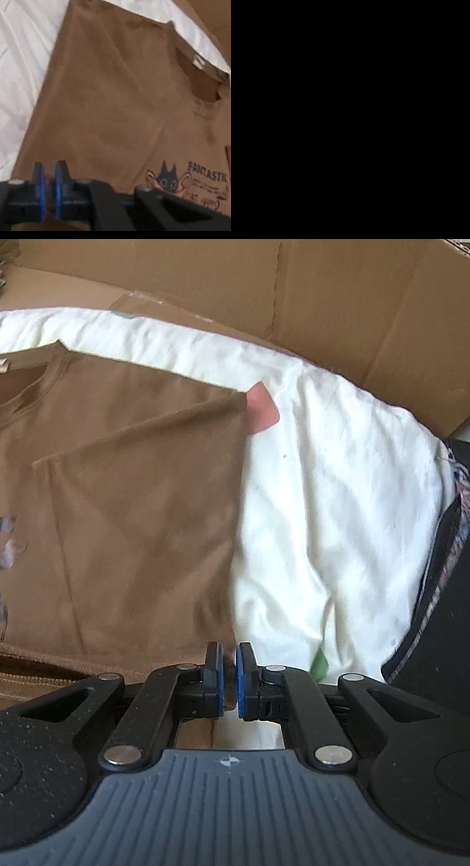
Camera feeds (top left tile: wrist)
Operator: Please determine whether the brown T-shirt seen at <125, 101> is closer to the camera than the spot at <73, 96>. (yes/no)
Robot: no
Operator: Please determine whether the spot at <84, 37> is closer to the camera than the spot at <30, 207>. (yes/no)
Robot: no
Operator: Please determine whether the spot at <148, 83> is closer to the camera than the spot at <226, 78>. (yes/no)
Robot: yes
Operator: Please determine whether the spot at <213, 7> is closer to the camera than the spot at <176, 193>. (yes/no)
Robot: no
